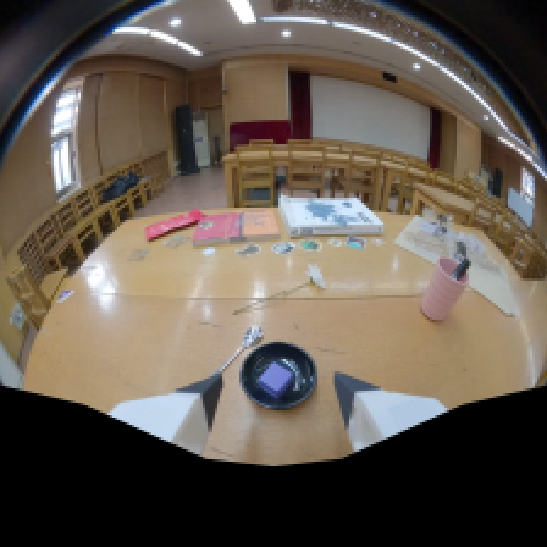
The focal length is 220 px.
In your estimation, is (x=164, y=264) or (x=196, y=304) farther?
(x=164, y=264)

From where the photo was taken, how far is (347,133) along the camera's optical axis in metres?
4.983

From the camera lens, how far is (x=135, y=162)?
3276 mm

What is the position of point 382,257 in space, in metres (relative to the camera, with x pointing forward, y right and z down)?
(0.477, 0.267, -0.043)

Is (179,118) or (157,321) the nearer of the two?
(157,321)

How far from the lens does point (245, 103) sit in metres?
4.110

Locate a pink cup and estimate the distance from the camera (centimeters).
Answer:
(443, 291), 27.5 centimeters

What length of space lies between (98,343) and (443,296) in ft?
2.061

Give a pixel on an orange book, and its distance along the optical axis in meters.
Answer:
[260,223], 0.582 meters

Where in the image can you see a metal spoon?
[252, 335]

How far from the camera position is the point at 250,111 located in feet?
13.960

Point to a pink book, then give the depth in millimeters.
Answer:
(220, 228), 566 millimeters

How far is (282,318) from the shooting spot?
1.131 feet

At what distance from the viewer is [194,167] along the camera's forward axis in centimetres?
515.3

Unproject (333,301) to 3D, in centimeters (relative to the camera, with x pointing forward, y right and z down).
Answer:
(37.0, 10.7, 4.8)

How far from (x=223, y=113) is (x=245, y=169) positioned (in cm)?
408.7

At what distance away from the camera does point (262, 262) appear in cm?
46.5

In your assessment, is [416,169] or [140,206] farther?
[140,206]

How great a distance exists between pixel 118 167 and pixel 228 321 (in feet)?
14.204

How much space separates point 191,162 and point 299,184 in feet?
14.258

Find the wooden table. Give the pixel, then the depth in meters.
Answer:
[147,330], 0.318 meters

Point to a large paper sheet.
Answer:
[457,250]

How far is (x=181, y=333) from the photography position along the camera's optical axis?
31.9 cm
